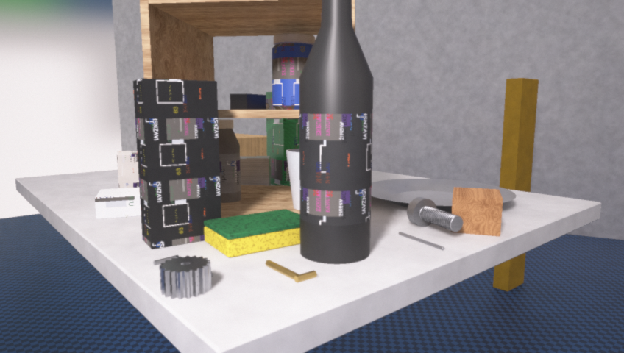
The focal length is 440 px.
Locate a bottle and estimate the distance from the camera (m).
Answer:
(229, 162), 0.679 m

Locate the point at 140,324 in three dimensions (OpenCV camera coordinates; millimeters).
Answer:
(-811, 699, 2081)

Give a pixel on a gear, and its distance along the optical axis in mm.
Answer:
(185, 276), 361 mm

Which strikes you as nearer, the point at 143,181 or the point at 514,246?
the point at 143,181

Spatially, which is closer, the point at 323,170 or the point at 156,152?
the point at 323,170

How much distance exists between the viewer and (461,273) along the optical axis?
0.47 metres

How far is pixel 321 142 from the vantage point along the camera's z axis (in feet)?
1.41

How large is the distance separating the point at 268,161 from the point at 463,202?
42.0 centimetres

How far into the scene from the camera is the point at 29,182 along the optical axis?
95.3cm

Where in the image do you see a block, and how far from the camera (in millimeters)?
[478,210], 545 millimeters

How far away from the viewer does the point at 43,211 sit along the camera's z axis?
75.7 centimetres

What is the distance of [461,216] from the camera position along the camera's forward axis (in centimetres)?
55.3

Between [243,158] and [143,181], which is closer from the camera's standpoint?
[143,181]

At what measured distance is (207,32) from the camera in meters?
0.77

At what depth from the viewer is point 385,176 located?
1.02 metres

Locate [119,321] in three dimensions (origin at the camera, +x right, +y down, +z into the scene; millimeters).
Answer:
(-920, 695, 2110)

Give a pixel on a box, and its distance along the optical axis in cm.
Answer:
(176, 159), 49.3 cm

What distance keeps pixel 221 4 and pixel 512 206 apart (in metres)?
0.54

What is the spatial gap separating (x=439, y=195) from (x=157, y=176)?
1.612 ft

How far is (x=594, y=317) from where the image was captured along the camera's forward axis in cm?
215.2

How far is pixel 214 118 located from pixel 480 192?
0.35 metres
